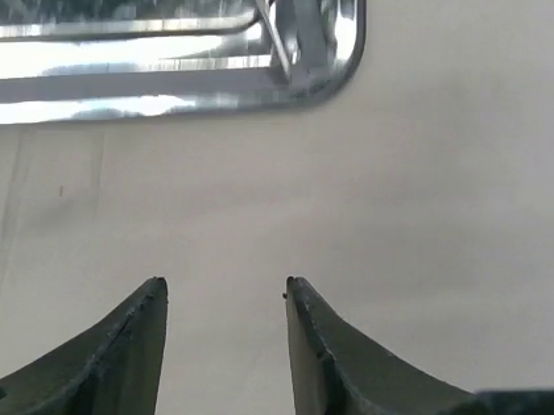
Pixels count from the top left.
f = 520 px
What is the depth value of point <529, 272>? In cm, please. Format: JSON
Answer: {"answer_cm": 28.6}
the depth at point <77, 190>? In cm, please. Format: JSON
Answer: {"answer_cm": 23.2}
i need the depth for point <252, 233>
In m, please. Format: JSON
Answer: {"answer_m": 0.252}
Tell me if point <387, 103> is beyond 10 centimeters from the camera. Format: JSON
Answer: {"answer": true}
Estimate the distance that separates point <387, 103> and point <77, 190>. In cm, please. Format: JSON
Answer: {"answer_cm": 15.2}
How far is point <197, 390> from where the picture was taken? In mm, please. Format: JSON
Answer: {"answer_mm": 264}
